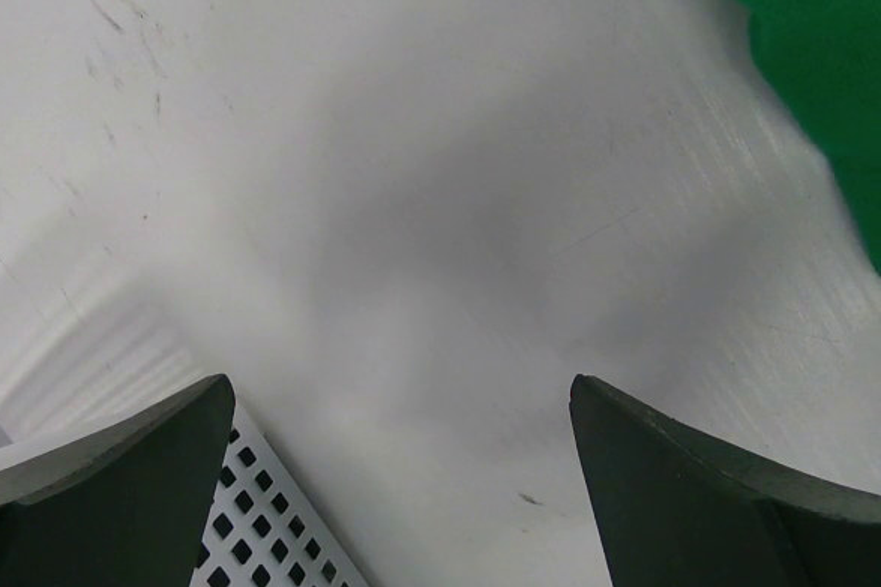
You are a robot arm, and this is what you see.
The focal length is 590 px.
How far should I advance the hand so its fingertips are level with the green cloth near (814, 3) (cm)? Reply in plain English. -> 3.3 cm along the approach axis.
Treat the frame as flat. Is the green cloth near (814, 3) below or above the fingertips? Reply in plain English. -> In the frame, the green cloth near (814, 3) is above the fingertips.
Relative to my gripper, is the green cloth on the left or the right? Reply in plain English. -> I'd say right.
